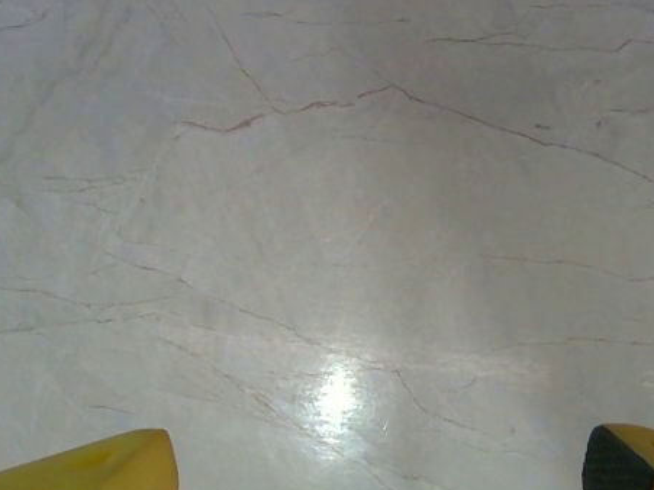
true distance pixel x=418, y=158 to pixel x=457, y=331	0.053 m
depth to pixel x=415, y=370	0.177 m
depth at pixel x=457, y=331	0.170 m
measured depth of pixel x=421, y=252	0.167 m
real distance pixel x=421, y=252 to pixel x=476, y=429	0.060 m
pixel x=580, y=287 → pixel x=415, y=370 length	0.056 m
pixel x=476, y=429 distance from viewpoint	0.176 m
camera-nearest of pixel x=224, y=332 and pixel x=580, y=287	pixel x=580, y=287
